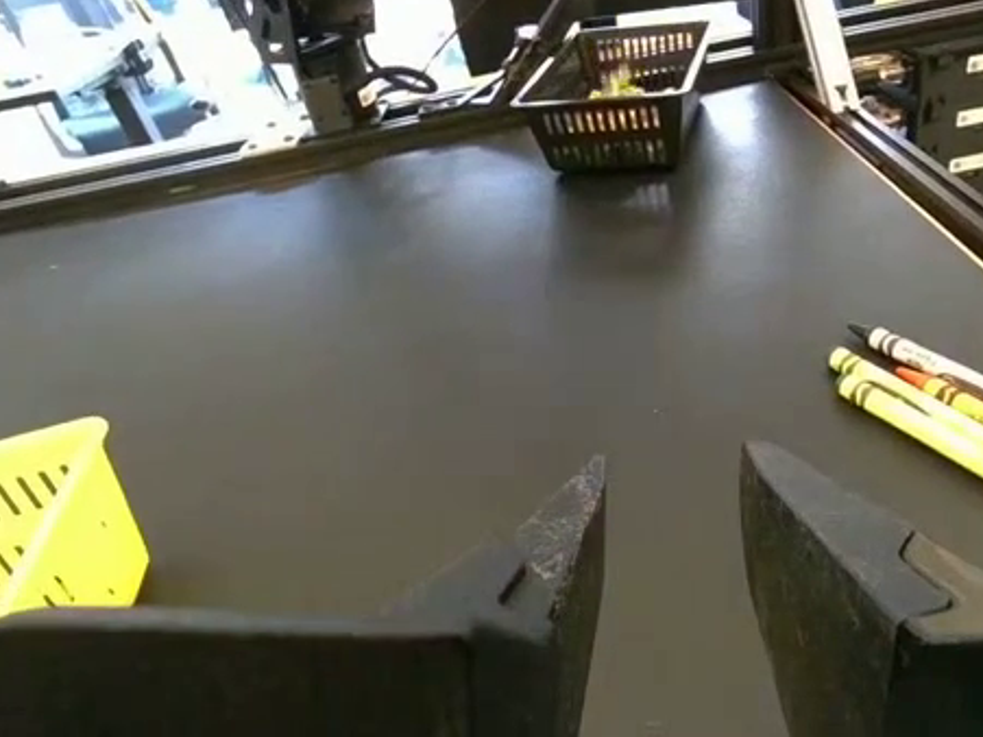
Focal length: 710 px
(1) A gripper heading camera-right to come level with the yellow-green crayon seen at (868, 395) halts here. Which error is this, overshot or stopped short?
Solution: stopped short
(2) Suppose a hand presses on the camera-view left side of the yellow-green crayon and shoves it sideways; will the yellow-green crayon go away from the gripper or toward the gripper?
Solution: away from the gripper
